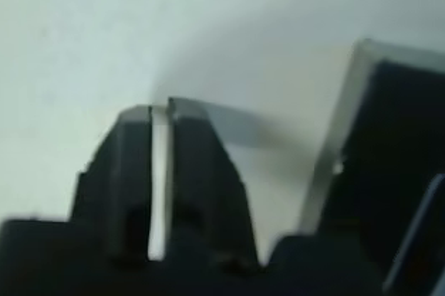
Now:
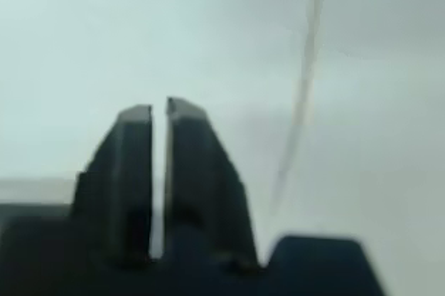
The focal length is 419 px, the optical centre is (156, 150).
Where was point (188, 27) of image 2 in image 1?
out of view
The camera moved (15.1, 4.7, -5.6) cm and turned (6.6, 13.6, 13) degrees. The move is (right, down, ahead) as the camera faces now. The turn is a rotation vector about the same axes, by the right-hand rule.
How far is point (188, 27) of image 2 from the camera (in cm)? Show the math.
Same point in image 1: out of view, so can't triangulate
Estimated depth ≈ 17.0 cm
